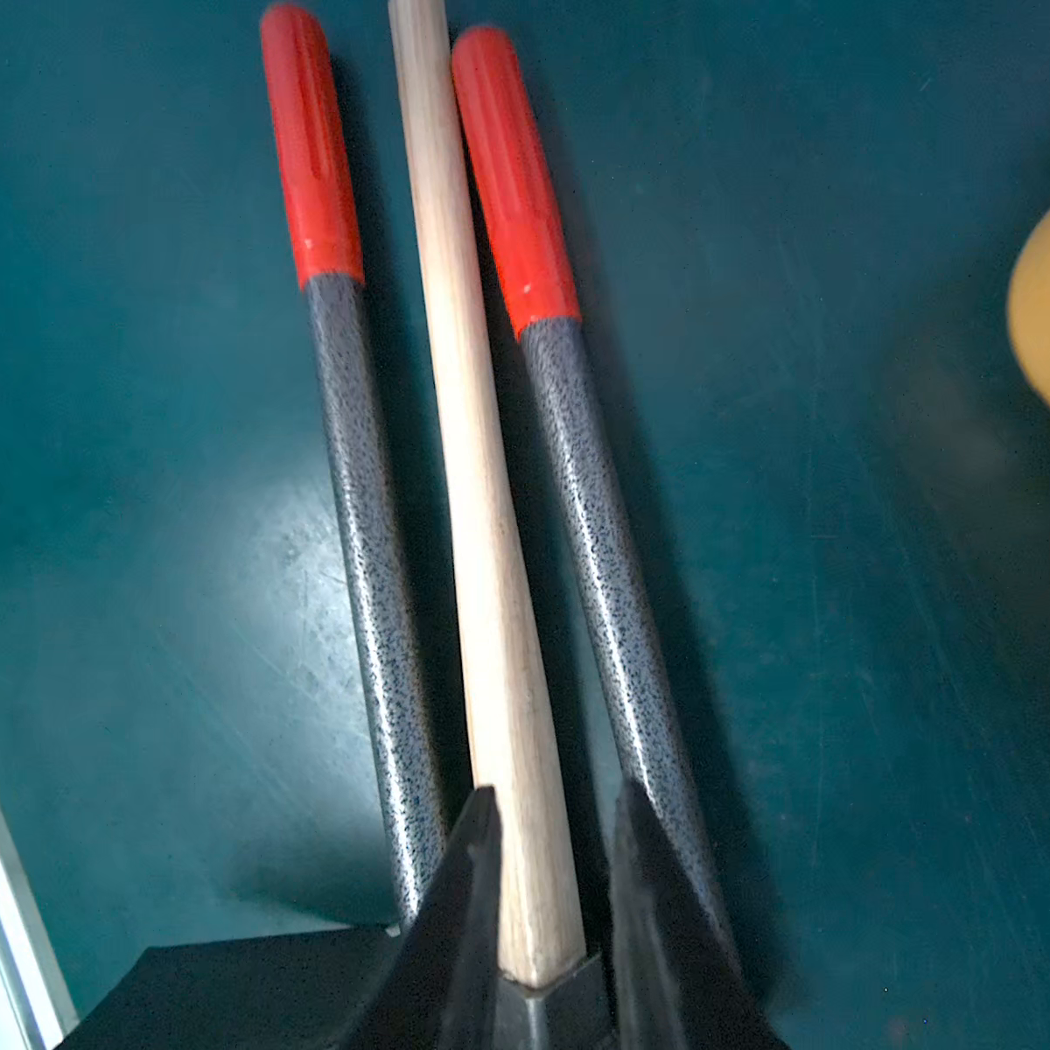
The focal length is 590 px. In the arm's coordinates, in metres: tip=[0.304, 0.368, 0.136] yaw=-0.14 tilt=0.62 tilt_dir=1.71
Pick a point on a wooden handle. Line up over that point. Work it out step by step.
Wooden handle: at (513, 738)
Where the gripper would land: (605, 714)
Gap right in the picture ~ -0.029 m
Gap up in the picture ~ -0.007 m
Picture right, in the arm's axes = (cos(yaw), sin(yaw)) = (cos(-0.14), sin(-0.14)) = (0.990, -0.140)
Picture up, in the arm's axes = (-sin(yaw), cos(yaw)) = (0.140, 0.990)
Move = gap right * picture right + gap up * picture up = -0.029 * (0.990, -0.140) + (-0.007) * (0.140, 0.990) = (-0.030, -0.003) m
Target = tip + move = (0.304, 0.368) + (-0.030, -0.003) = (0.274, 0.365) m
Distance to move = sqrt((-0.030)**2 + (-0.003)**2) = 0.030 m
Lined up already (within 0.02 m)? 0.030 >= 0.02, so no
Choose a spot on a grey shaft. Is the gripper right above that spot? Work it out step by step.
Grey shaft: at (554, 344)
Where the gripper would land: (605, 714)
Gap right in the picture ~ -0.017 m
Gap up in the picture ~ 0.118 m
Picture right, in the arm's axes = (cos(yaw), sin(yaw)) = (cos(-0.14), sin(-0.14)) = (0.990, -0.140)
Picture up, in the arm's axes = (-sin(yaw), cos(yaw)) = (0.140, 0.990)
Move = gap right * picture right + gap up * picture up = -0.017 * (0.990, -0.140) + 0.118 * (0.140, 0.990) = (0.000, 0.119) m
Target = tip + move = (0.304, 0.368) + (0.000, 0.119) = (0.304, 0.487) m
Distance to move = sqrt(0.000**2 + 0.119**2) = 0.119 m
Lined up (within 0.02 m)? 0.119 >= 0.02, so no
